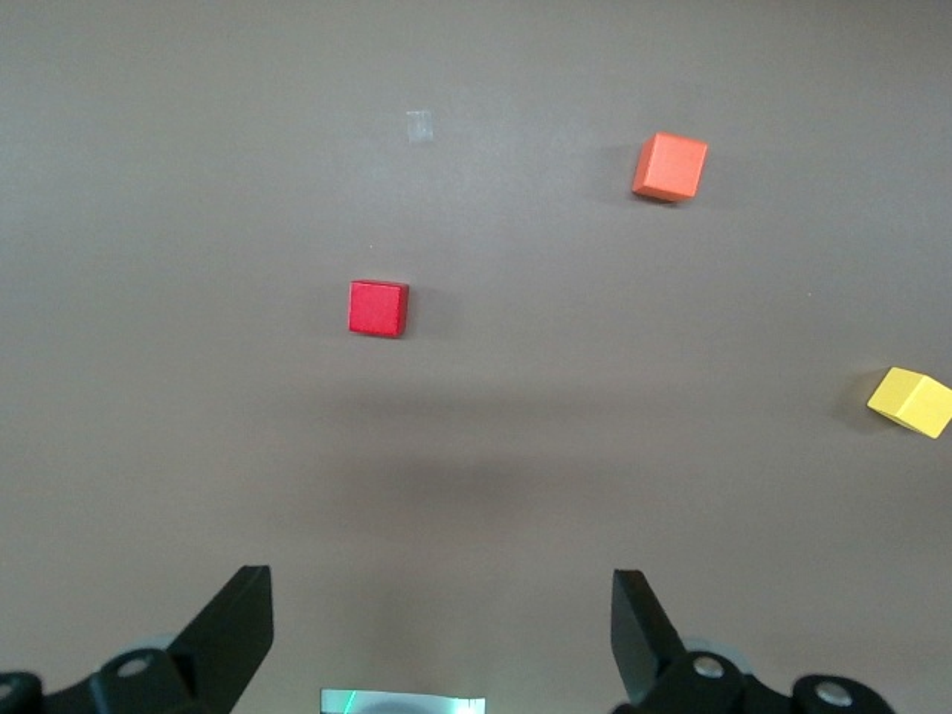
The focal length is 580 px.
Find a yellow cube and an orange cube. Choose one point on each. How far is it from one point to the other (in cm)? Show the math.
Yellow cube: pixel (914, 400), depth ≈ 57.1 cm
Orange cube: pixel (673, 159), depth ≈ 52.8 cm
Gap in the image plane ≈ 34.1 cm
Depth gap = 57.1 - 52.8 = 4.3 cm
Total distance = sqrt(gap in the image plane^2 + depth gap^2) = sqrt(34.1^2 + 4.3^2) = 34.4 cm
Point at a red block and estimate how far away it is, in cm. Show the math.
Pixel: (378, 304)
Edge pixels: (350, 305), (404, 311)
Size in pixels = sqrt((404 - 350)^2 + (311 - 305)^2) = 54 px
True size ≈ 5.3 cm
Distance = focal length * true size / size in pixels = 580 * 5.3 / 54 = 56.9 cm
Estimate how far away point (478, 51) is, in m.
0.554
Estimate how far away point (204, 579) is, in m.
0.665
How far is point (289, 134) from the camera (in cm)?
57.1
